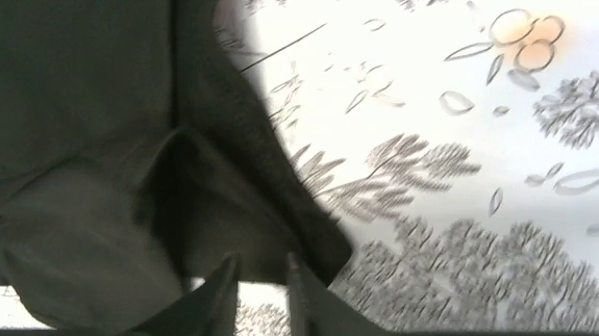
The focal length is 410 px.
Q1. Left or right of the claw is the black cloth near (109,158)?
A1. left

Q2. Along the gripper's pointing direction, would the black cloth near (109,158) lie beyond a 4.2 cm advance?
A2. yes

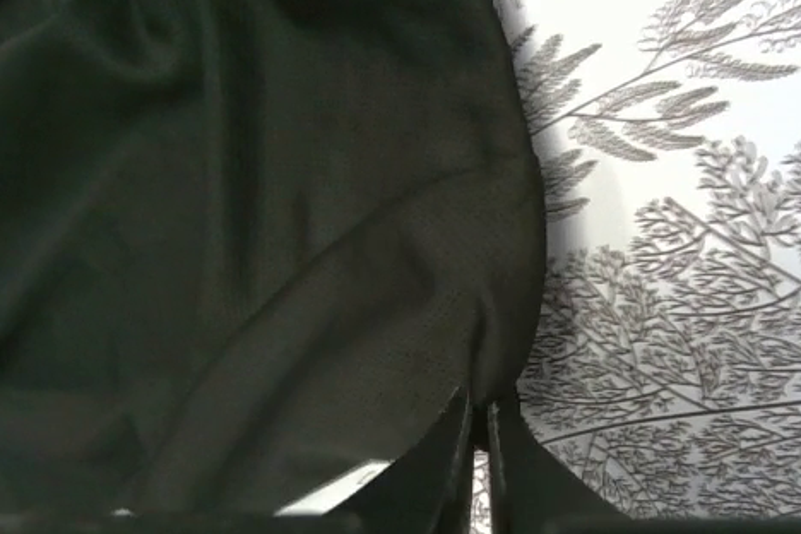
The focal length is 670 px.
Q3. Left or right of the claw is the black cloth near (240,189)?
A3. left

Q4. Along the gripper's pointing direction, would the black cloth lie beyond a 3 cm advance?
A4. yes

